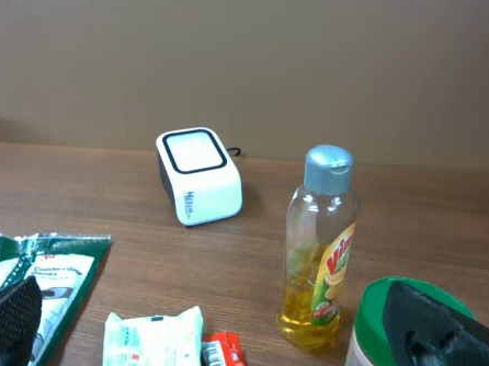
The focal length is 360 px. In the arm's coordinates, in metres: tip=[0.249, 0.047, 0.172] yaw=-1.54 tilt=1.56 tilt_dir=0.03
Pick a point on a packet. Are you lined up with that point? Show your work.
Packet: at (148, 340)
Where the gripper would land if lowered vertically: below the image
Error right in the image ≈ -0.053 m
Error up in the image ≈ 0.118 m
Image right, in the arm's axes = (cos(yaw), sin(yaw)) = (cos(-1.54), sin(-1.54)) = (0.031, -1.000)
Image up, in the arm's axes = (-sin(yaw), cos(yaw)) = (1.000, 0.031)
Move = error right × image right + error up × image up = -0.053 × (0.031, -1.000) + 0.118 × (1.000, 0.031) = (0.116, 0.057) m
New position = tip + move = (0.249, 0.047) + (0.116, 0.057) = (0.365, 0.104) m
Length of the move = √(0.116² + 0.057²) = 0.129 m
Lined up (within 0.02 m)? 0.129 ≥ 0.02, so no
